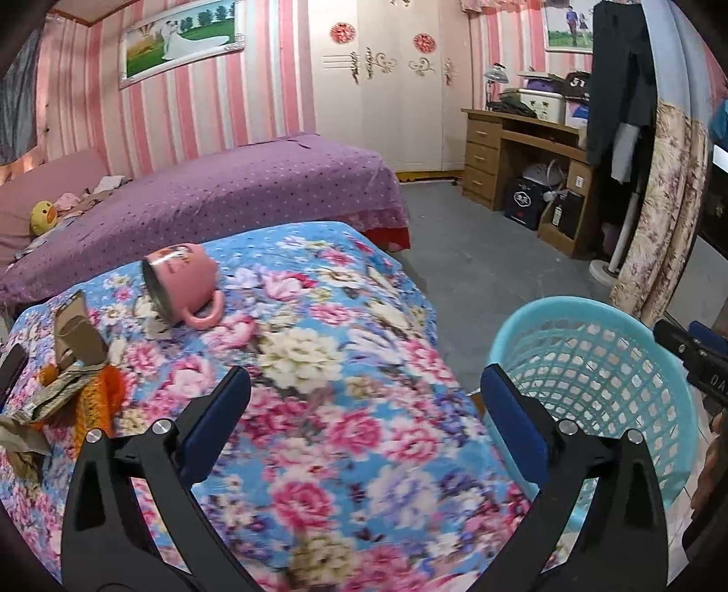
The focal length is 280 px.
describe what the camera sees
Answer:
A bedroom seen past black gripper fingers with blue pads, with a floral-covered surface, a bed, a desk, wardrobes and a plastic basket in view.
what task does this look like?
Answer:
Probably tidying up a tabletop
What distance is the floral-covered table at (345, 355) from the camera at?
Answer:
20.7 centimeters
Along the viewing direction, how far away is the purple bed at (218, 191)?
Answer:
80.9 centimeters
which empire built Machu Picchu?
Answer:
The Inca Empire built Machu Picchu.
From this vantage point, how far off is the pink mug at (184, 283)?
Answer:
23.1 centimeters
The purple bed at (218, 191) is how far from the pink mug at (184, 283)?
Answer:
73.1 centimeters
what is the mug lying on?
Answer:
The mug is lying on the blue floral cloth.
